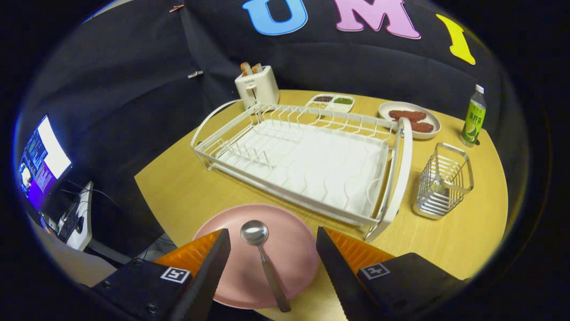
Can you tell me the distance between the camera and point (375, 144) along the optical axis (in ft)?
1.209

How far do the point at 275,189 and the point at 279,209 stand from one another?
3.8 centimetres

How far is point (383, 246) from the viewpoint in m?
0.200

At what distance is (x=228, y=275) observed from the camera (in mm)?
200

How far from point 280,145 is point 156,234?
4.354 feet

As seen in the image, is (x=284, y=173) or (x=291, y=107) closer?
(x=284, y=173)

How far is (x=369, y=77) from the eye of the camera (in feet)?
1.936

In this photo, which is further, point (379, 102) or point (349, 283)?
point (379, 102)

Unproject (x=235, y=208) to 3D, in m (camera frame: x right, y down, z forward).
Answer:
(-0.086, 0.097, 0.285)

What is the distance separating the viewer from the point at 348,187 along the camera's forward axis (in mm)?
299

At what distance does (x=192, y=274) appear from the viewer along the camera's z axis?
0.216 ft

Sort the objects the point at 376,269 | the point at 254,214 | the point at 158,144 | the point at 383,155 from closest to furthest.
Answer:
1. the point at 376,269
2. the point at 254,214
3. the point at 383,155
4. the point at 158,144

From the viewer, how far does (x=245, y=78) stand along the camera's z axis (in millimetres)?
516

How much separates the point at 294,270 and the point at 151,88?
3.513ft

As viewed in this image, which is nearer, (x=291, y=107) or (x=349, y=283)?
(x=349, y=283)

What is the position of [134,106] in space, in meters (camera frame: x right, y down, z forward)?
(-0.794, -0.340, 0.630)

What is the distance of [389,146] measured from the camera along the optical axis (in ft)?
1.151

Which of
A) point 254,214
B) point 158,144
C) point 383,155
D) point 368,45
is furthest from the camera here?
point 158,144

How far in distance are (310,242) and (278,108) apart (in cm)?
38.5

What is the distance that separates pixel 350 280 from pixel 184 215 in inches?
14.03

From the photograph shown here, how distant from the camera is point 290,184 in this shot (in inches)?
13.15

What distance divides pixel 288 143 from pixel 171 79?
33.27 inches

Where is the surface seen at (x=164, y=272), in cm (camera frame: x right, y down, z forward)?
(-6.1, 6.7, 5.5)
